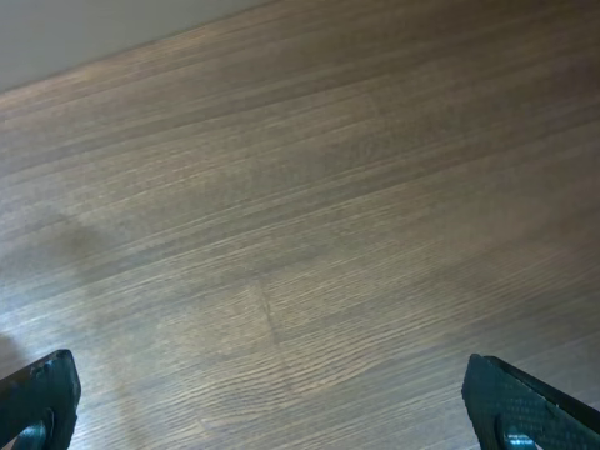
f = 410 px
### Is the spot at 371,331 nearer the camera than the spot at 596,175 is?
Yes.

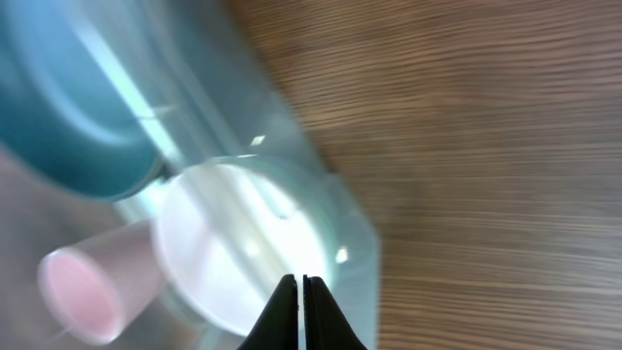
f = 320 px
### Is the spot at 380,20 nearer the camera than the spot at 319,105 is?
Yes.

